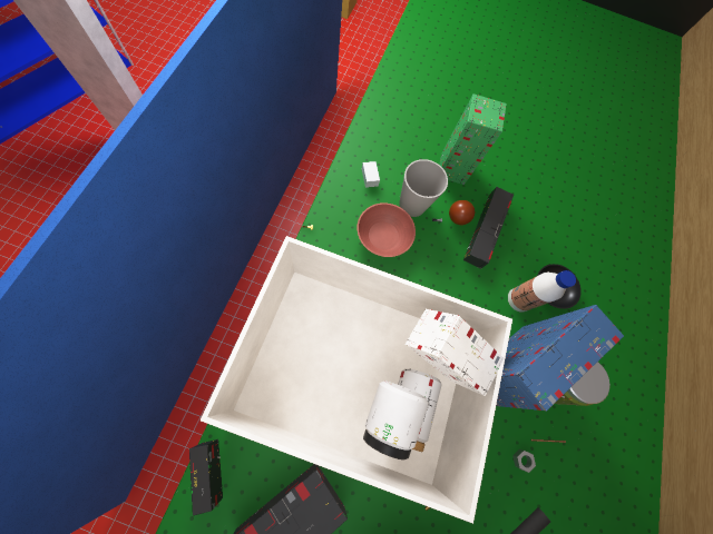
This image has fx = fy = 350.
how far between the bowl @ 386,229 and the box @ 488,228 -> 0.227 m
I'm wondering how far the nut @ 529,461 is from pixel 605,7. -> 1.382 m
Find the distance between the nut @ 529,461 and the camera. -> 0.668 m
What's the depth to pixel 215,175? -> 0.975 m
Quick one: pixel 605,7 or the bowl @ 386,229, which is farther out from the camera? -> Pixel 605,7
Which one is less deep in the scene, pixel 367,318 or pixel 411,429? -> Pixel 411,429
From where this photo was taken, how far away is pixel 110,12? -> 1.901 m
